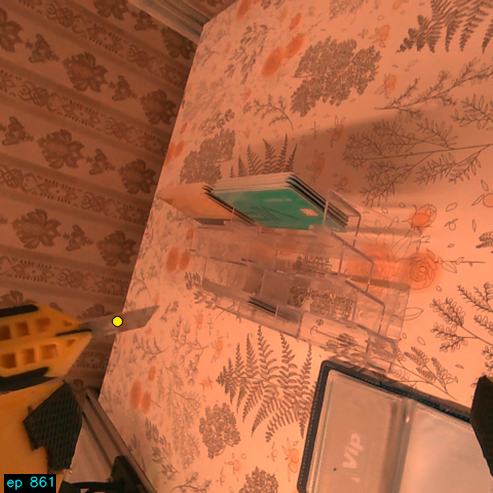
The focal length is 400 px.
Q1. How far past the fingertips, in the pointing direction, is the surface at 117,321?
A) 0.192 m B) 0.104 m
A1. A

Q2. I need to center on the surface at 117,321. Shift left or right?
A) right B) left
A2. B

